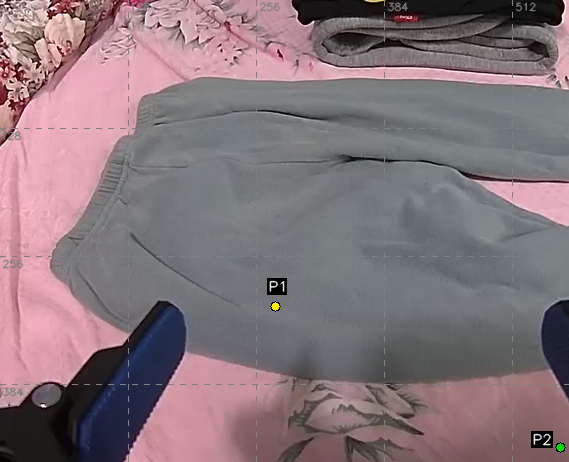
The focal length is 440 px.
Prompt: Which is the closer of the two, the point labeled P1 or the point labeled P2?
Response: point labeled P2

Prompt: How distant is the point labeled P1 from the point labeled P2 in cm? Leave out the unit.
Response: 18.4

